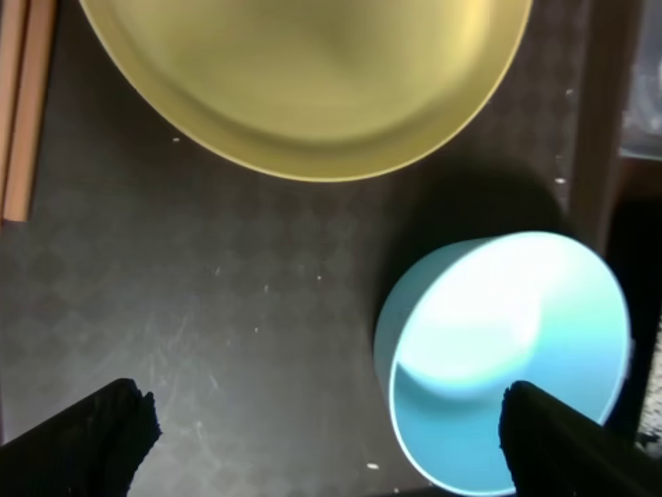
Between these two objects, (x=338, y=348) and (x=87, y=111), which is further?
(x=338, y=348)

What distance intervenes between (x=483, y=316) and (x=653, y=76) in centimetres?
15.5

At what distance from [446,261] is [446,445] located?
3.39 inches

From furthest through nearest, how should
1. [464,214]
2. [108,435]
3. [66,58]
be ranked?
[464,214] > [66,58] > [108,435]

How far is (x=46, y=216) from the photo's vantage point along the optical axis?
0.172 metres

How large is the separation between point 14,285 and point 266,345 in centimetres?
10.7

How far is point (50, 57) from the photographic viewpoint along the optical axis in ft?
0.533

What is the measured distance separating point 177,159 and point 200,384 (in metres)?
0.101

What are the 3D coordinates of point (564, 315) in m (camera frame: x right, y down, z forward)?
(0.117, 0.034, 0.228)

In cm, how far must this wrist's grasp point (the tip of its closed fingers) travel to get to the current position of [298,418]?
13.5

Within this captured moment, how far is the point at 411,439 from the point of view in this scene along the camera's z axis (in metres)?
0.192

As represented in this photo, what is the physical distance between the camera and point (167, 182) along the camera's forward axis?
184mm

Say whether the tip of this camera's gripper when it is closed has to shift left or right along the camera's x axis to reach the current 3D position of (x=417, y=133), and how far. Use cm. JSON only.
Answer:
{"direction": "right", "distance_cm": 4.2}

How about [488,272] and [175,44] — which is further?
[488,272]

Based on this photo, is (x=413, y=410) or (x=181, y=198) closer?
(x=181, y=198)

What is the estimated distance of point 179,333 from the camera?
0.196 m

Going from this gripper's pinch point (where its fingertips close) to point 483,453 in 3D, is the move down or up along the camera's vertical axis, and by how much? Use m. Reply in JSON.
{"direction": "down", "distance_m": 0.062}

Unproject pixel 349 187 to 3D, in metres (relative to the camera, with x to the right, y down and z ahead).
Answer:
(0.008, -0.028, 0.208)

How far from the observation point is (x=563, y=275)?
0.715 feet

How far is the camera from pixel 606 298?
208 millimetres

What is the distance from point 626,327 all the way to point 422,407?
100mm

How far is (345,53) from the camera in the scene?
0.197m

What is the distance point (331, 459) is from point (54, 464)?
0.612 ft

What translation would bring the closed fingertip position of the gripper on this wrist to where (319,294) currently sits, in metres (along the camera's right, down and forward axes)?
(-0.002, -0.012, 0.117)

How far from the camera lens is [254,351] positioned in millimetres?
207

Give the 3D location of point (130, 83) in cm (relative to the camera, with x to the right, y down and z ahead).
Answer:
(-7.9, -6.5, 17.3)

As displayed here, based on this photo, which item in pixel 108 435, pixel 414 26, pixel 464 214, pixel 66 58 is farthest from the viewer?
pixel 464 214
